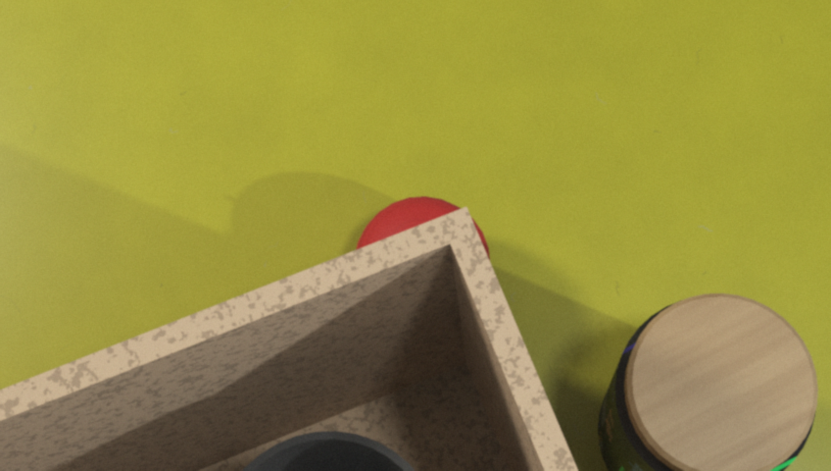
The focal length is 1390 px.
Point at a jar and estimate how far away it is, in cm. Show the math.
Location: (709, 391)
Opposite edges: (611, 382), (816, 382)
Apparent span = 816 - 611 = 205 px
Actual span ≈ 8.1 cm
Distance from the camera = focal length · actual span / apparent span = 1390 · 8.1 / 205 = 54.9 cm
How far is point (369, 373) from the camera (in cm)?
62.5
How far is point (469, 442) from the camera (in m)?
0.678
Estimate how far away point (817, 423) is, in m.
0.673
